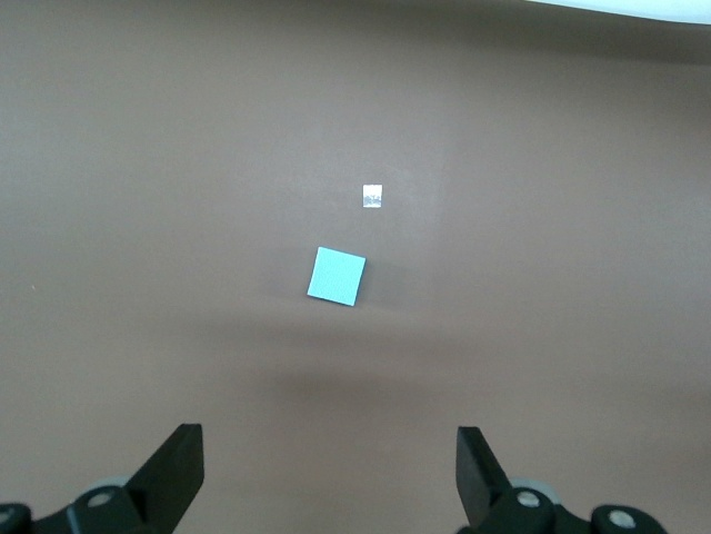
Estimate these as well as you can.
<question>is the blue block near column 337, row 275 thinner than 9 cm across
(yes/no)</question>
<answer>yes</answer>
